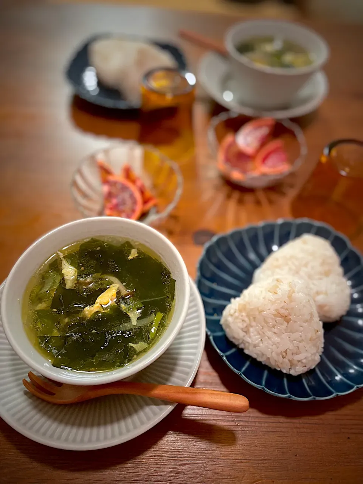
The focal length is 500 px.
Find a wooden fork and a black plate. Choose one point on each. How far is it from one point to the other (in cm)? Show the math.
Wooden fork: pixel (135, 388), depth ≈ 38.7 cm
Black plate: pixel (96, 87), depth ≈ 61.6 cm
Difference in the image plane ≈ 30.9 cm
Depth difference = 61.6 − 38.7 = 22.9 cm
Straight-line distance = √(difference in the image plane² + depth difference²) = √(30.9² + 22.9²) = 38.5 cm
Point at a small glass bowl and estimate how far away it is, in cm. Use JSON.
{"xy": [143, 168], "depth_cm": 54.1}
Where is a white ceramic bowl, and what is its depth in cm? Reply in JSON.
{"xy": [268, 77], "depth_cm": 56.7}
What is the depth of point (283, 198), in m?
0.548
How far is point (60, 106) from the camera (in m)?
0.615
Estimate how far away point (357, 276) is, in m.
0.474
